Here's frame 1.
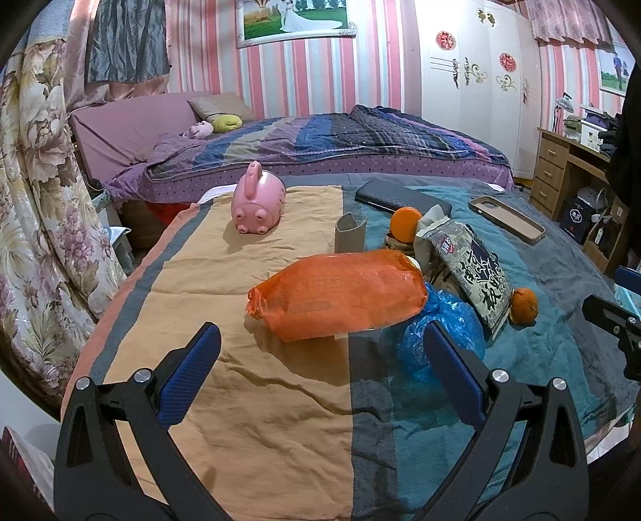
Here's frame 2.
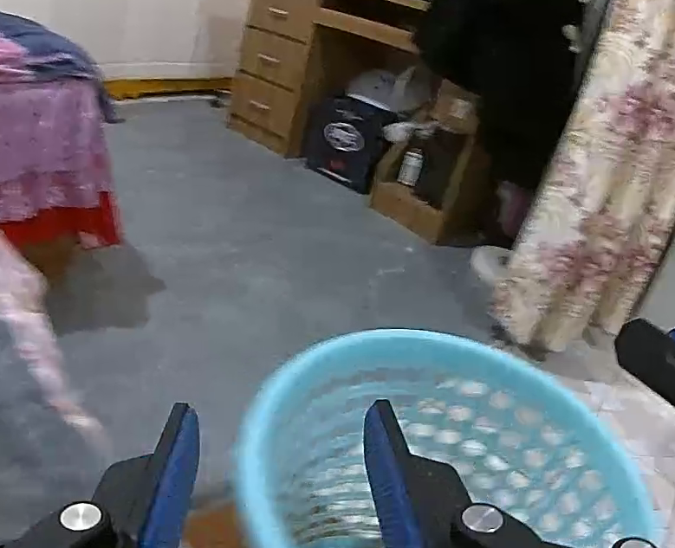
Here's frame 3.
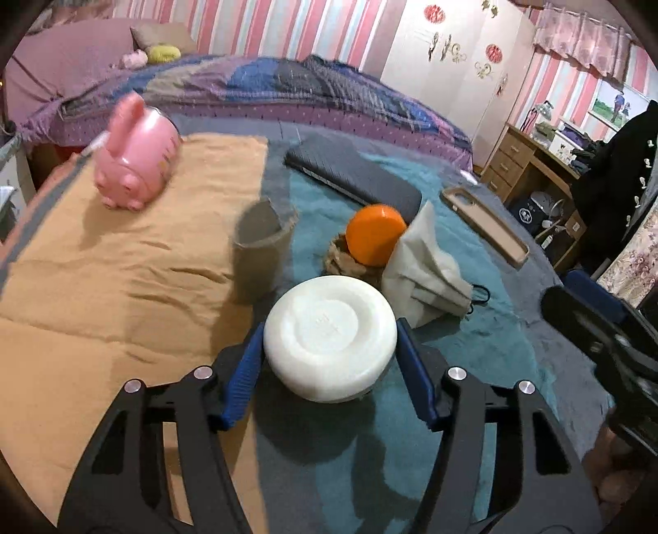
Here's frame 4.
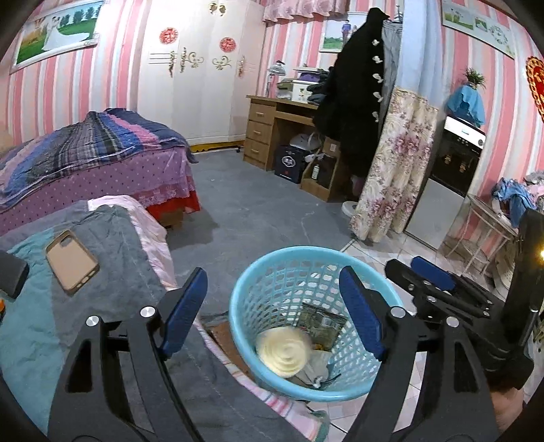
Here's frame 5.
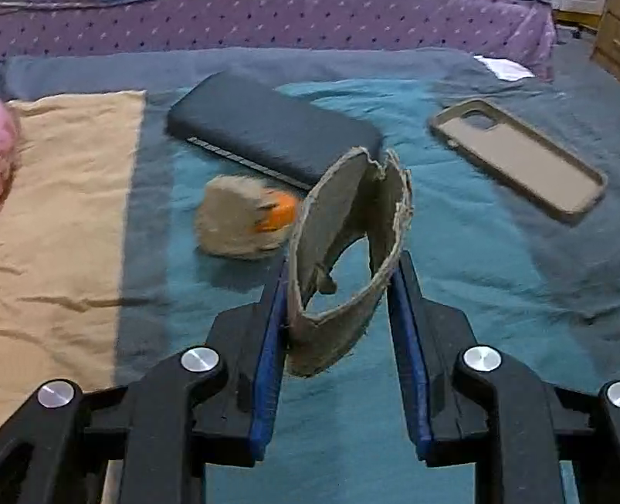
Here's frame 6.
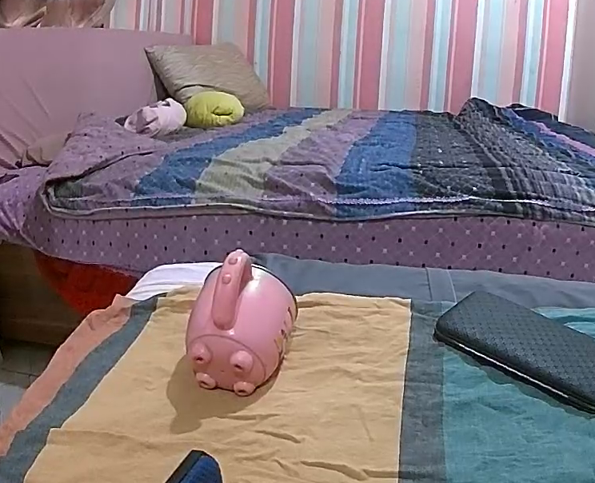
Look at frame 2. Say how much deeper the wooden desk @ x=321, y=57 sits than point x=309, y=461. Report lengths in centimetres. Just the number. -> 156.1
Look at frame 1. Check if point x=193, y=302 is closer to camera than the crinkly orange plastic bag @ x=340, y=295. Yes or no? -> no
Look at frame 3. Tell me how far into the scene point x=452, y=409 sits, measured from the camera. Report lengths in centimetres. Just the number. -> 6.1
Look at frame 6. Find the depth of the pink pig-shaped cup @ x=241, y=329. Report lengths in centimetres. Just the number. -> 32.4
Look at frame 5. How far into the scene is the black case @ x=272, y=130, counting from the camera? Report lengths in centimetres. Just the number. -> 33.0
